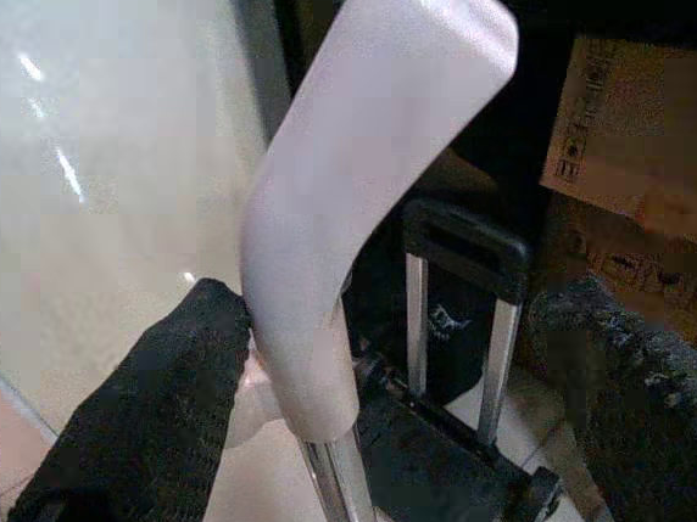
depth from camera for point <51, 112>
A rough figure will do. -> 64 cm.
What's nearer the camera in this picture, point <461, 365> or point <284, 15>? -> Point <284, 15>.
Estimate the camera's range to point <115, 191>. A rough figure will do. -> 73 cm.
